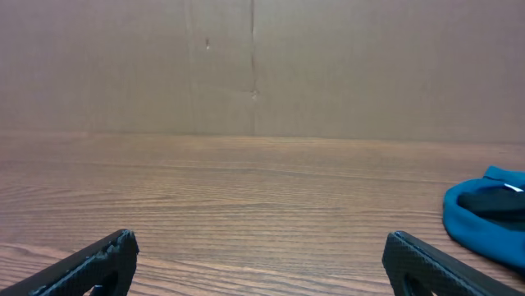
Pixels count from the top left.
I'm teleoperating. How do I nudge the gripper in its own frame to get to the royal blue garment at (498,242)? 10.5 in right / 5.9 in down / 6.1 in forward
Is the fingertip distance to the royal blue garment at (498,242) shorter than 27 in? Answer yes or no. yes
